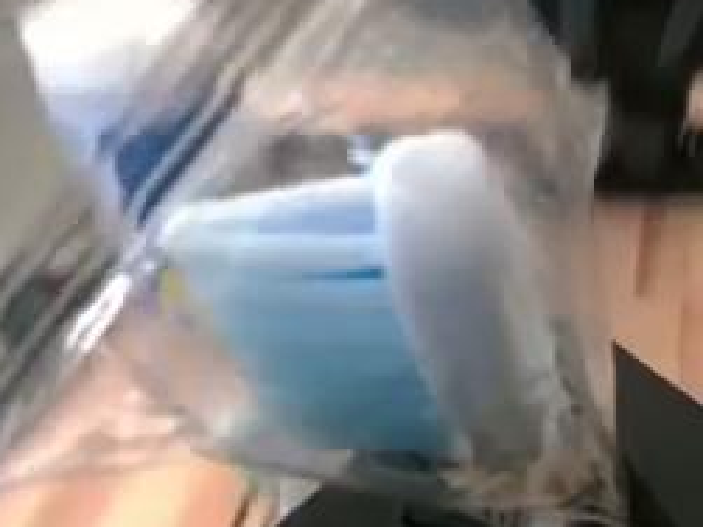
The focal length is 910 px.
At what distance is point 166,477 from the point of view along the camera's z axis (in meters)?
0.493

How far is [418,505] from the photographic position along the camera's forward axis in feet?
0.211

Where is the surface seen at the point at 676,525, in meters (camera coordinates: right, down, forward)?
(0.022, 0.018, 0.061)

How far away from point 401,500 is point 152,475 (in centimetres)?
45.2

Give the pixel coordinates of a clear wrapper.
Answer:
(357,287)

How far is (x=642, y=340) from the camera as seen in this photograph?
479 mm

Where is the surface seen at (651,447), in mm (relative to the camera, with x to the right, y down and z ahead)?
(24, 15, 71)

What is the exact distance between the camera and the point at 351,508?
6.5 centimetres

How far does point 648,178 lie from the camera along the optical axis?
55.4 centimetres

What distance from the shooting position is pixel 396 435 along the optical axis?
3.07 inches

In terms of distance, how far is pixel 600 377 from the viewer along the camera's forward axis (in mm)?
86

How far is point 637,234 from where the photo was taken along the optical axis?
0.542 meters
